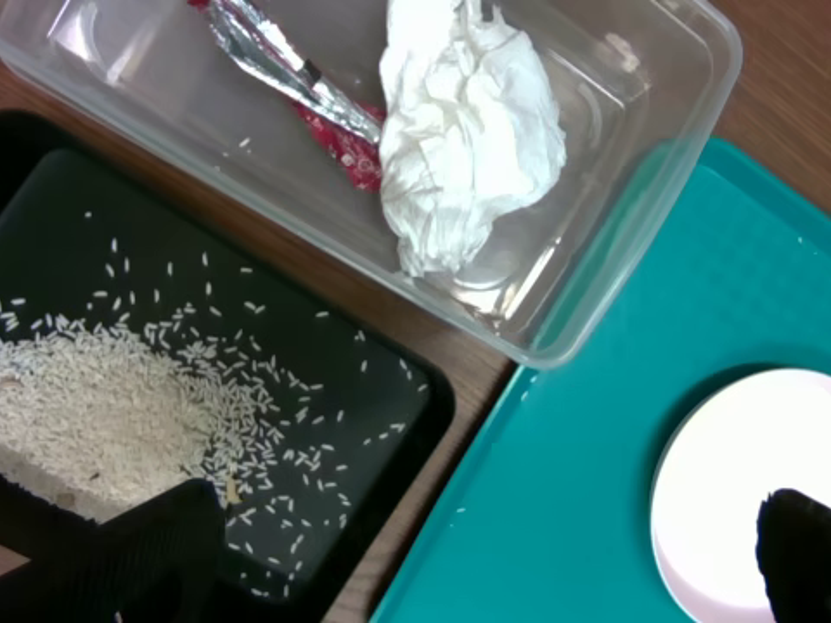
- In the end effector's frame, where vertically is the white tissue compared with the gripper's line of pointing in mm? Roughly is fine. Write numbers in words.
- up: twenty-six millimetres
- Approach-axis distance from fingertips to the teal tray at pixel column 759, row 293, please. Use mm. Roughly is fine. Write numbers in words.
- two hundred eighty-two millimetres
- Question for the scene: gripper goes 120 millimetres ahead in its facing direction — is the white tissue still beyond it?
- yes
